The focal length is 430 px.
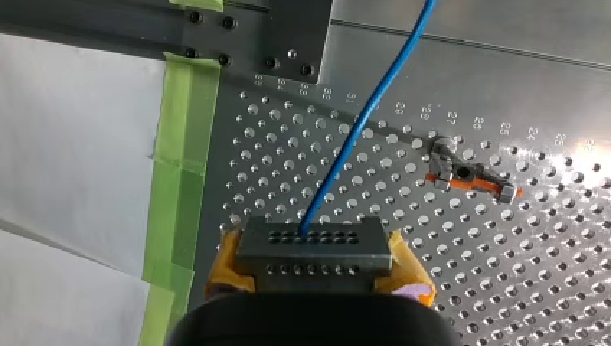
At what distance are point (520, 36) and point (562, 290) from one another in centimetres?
19.9

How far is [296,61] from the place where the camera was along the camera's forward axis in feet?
1.151

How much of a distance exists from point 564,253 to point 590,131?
0.310ft

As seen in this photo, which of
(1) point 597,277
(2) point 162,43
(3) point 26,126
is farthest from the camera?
(3) point 26,126

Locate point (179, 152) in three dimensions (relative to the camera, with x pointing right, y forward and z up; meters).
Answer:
(-0.115, 0.392, 0.030)

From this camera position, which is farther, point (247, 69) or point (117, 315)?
point (117, 315)

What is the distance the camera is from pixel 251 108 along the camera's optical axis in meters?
0.371

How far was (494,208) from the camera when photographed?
344 millimetres

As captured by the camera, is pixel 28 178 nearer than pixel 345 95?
No

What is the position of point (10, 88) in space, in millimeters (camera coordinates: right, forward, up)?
(-287, 421, 93)

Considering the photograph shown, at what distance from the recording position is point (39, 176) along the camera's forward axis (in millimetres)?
434

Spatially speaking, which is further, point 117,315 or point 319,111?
point 117,315

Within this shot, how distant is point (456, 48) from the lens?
12.96 inches

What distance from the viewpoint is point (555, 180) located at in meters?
0.332

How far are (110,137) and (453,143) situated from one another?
305mm

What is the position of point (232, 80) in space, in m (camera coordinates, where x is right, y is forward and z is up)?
(-0.064, 0.369, 0.089)

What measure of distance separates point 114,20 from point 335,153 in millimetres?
231

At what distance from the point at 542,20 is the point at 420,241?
18.9 cm

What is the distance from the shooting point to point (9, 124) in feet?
1.411

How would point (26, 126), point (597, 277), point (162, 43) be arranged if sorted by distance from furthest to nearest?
point (26, 126), point (162, 43), point (597, 277)

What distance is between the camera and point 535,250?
344 mm

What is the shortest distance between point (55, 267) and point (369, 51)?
0.377m

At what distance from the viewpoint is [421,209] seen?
356 millimetres
